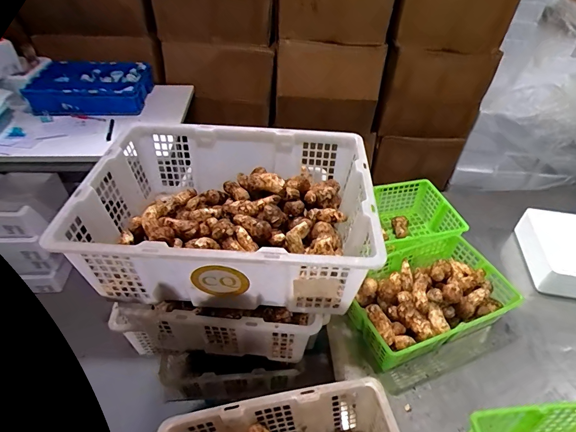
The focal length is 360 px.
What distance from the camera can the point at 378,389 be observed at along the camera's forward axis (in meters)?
0.543

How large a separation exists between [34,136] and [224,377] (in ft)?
3.472

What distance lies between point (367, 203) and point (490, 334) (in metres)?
0.489

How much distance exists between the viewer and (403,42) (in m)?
1.706

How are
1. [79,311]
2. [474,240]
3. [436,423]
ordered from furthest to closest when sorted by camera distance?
[79,311] → [474,240] → [436,423]

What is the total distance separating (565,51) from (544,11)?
25.5cm

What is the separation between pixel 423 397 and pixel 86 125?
1349 mm

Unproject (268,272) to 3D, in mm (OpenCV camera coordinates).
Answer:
(-28, 81, 509)

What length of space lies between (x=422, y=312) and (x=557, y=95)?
1701 millimetres

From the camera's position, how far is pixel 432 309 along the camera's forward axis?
2.402 feet

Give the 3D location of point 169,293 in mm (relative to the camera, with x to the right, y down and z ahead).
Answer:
(-195, 128, 593)

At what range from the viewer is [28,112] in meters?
1.317

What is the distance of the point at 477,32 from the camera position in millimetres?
1626

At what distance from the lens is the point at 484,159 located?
2037 mm

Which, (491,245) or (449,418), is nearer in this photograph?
(449,418)

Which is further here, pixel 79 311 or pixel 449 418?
pixel 79 311

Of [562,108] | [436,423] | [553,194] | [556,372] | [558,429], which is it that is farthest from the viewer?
[562,108]

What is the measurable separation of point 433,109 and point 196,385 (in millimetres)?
1702

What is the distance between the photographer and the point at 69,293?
1573mm

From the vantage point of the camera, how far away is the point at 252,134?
2.410ft

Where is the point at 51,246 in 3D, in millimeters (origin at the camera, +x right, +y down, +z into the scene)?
(-313, 40, 476)

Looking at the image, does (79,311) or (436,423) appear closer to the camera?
(436,423)

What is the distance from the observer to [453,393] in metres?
0.701
